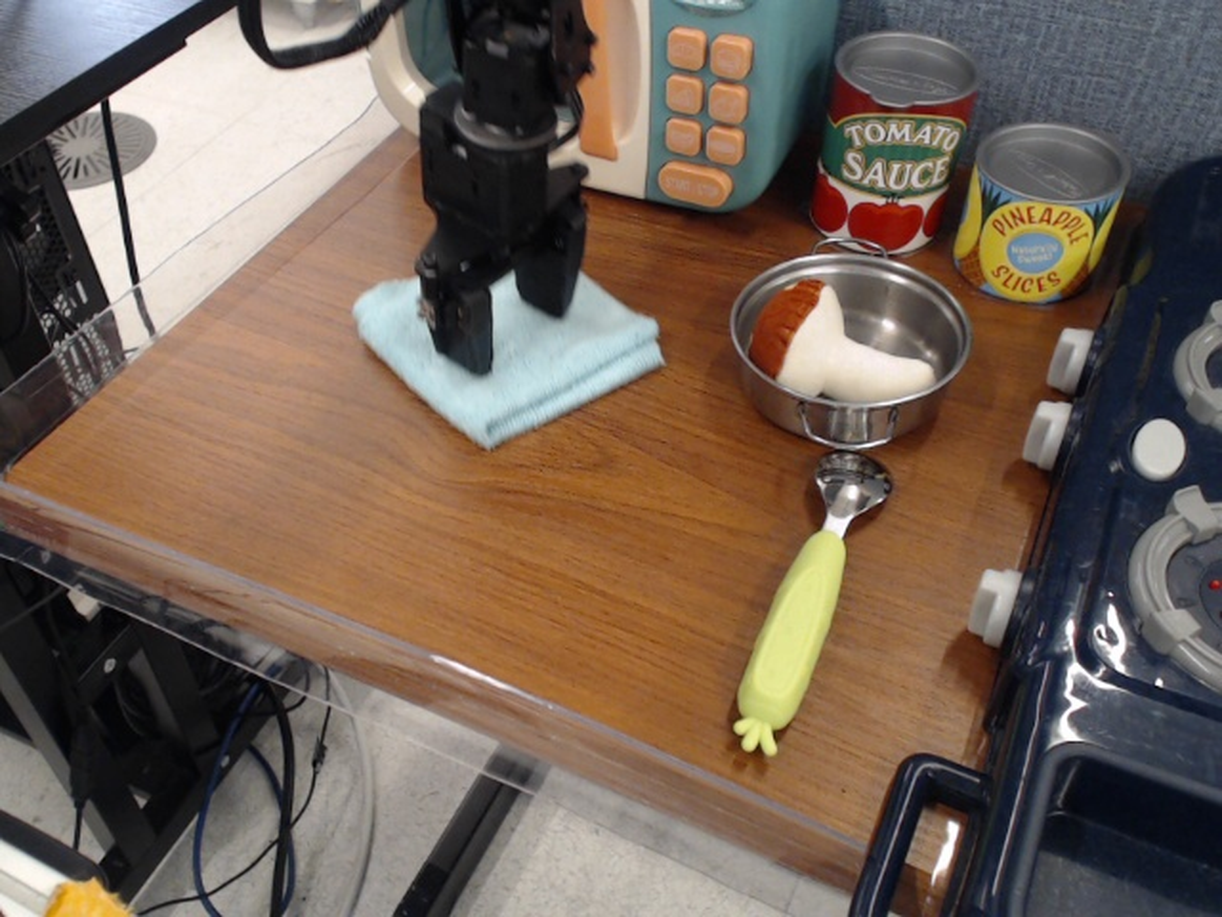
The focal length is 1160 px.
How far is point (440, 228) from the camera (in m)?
0.472
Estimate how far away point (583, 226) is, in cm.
51.2
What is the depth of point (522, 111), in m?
0.434
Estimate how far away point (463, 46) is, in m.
0.437
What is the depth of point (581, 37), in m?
0.436
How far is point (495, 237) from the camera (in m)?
0.470
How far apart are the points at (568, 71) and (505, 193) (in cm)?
5.3
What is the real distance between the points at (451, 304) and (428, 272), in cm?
2.3
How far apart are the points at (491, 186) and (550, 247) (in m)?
0.065
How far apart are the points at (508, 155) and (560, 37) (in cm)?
5.1
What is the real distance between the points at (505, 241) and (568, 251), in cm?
4.8
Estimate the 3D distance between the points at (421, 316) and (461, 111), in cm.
8.2
